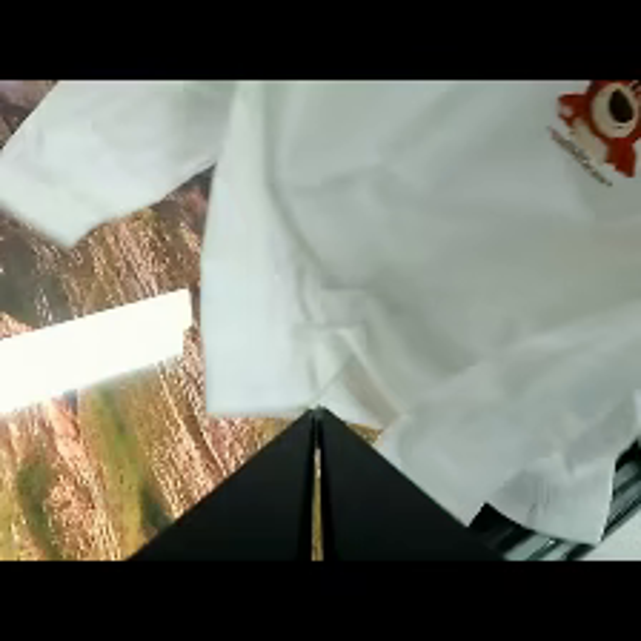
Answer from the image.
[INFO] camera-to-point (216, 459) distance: 52.5cm
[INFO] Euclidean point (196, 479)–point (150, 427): 5.2cm
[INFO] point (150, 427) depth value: 51.8cm
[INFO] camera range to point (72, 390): 50.6cm
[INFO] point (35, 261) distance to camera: 53.3cm
